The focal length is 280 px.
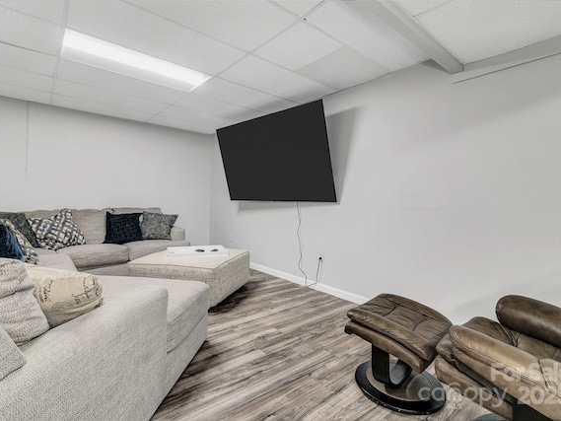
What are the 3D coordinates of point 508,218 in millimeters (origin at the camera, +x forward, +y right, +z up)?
(2158, 1715, -59)

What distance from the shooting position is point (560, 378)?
96 centimetres

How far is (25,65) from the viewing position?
274 centimetres

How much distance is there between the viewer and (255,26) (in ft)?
6.77

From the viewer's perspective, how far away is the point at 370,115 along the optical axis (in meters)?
3.07

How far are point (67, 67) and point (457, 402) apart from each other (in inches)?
164

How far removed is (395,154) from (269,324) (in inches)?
80.6

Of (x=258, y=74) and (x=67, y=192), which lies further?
(x=67, y=192)

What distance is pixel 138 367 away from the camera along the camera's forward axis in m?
1.29

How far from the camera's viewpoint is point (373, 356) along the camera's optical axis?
1742 mm

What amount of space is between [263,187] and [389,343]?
2.81m

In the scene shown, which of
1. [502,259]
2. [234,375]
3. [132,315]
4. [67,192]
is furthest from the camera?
[67,192]

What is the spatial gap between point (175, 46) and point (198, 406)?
261 centimetres

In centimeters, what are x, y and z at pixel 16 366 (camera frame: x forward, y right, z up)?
(81, -77, -45)

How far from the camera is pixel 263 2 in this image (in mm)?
1832

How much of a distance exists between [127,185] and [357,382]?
178 inches

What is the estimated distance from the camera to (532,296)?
2028mm

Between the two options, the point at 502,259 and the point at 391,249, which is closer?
the point at 502,259

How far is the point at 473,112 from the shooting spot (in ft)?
7.68

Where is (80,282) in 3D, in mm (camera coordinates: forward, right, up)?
(1144, -813, -292)

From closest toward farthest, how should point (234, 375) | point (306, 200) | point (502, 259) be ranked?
point (234, 375)
point (502, 259)
point (306, 200)

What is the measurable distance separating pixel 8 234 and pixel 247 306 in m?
2.04

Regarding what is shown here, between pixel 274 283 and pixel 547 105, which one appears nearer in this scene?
pixel 547 105
